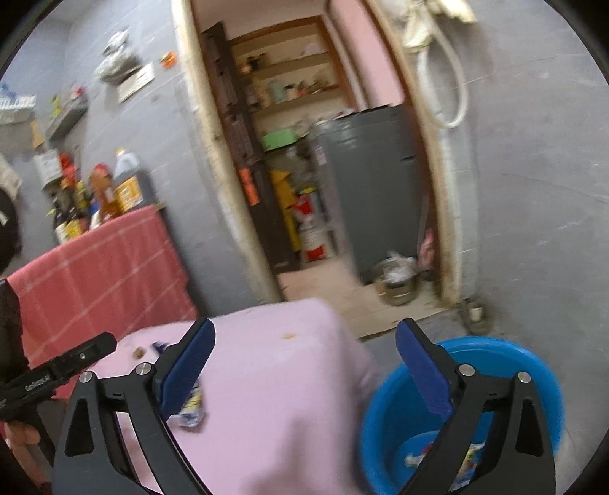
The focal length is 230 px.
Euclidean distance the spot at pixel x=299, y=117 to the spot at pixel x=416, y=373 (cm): 202.8
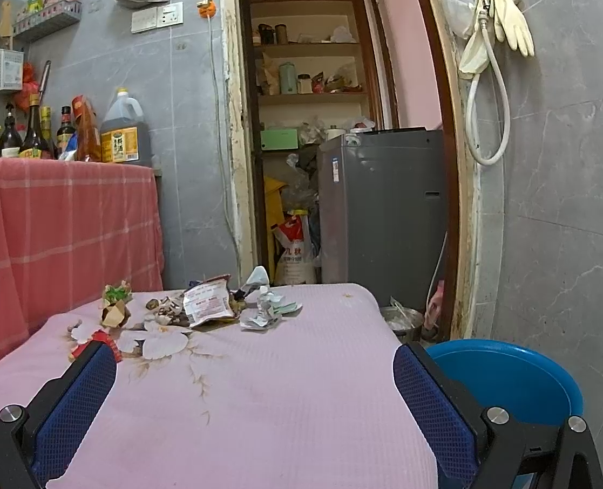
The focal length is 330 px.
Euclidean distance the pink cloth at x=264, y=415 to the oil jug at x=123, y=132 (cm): 82.5
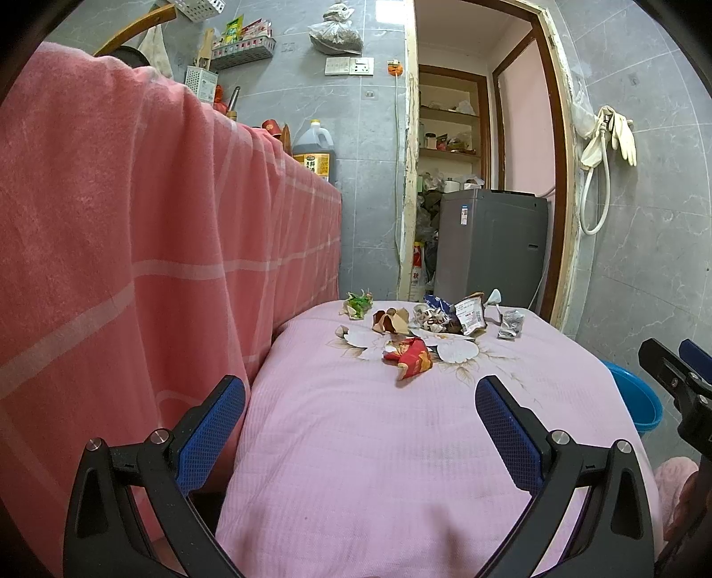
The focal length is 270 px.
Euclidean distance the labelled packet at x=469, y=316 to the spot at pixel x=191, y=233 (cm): 34.1
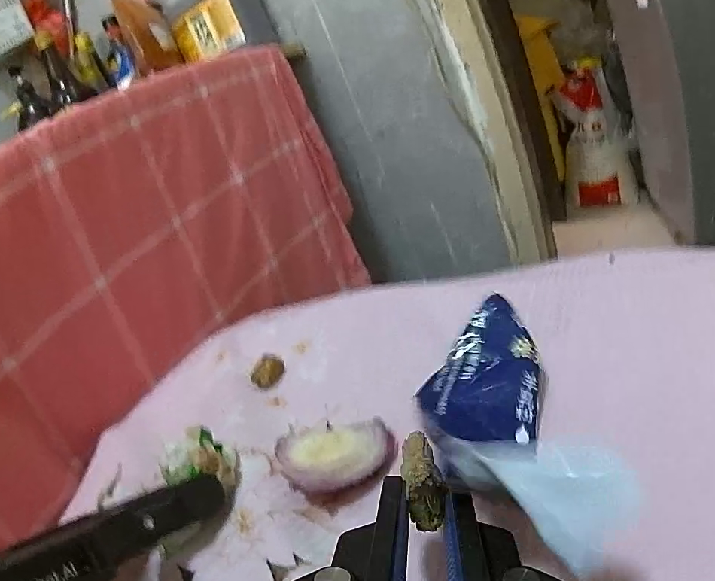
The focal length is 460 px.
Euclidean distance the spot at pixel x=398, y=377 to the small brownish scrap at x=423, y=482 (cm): 12.5
